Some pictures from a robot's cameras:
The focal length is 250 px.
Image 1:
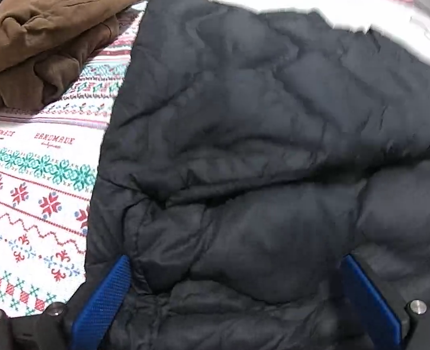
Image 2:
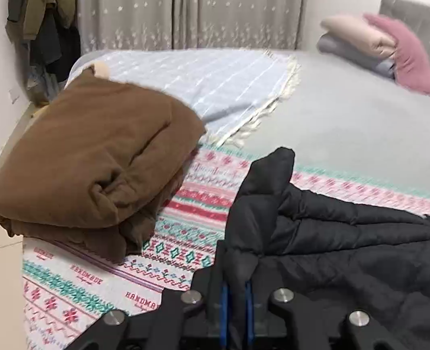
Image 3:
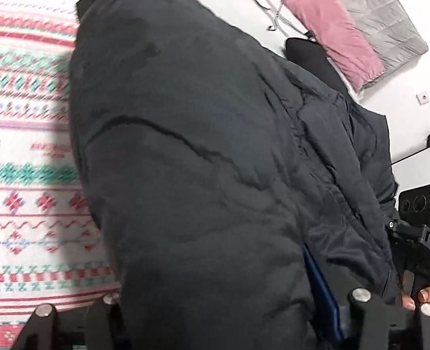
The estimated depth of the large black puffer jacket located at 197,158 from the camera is 0.09 m.
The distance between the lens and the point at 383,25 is 1.11 m.
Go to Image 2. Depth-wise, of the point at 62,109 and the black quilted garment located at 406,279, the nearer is the black quilted garment located at 406,279.
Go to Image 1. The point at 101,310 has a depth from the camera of 0.07 m.
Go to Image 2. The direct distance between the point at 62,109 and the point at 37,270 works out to 0.23 m.
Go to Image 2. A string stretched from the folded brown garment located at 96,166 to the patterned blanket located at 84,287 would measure 0.12 m.
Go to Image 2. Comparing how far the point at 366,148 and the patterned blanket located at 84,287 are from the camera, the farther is the point at 366,148.
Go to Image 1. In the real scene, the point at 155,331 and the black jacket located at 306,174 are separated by 0.10 m, point to point.
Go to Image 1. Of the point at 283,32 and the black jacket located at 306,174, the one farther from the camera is the point at 283,32.
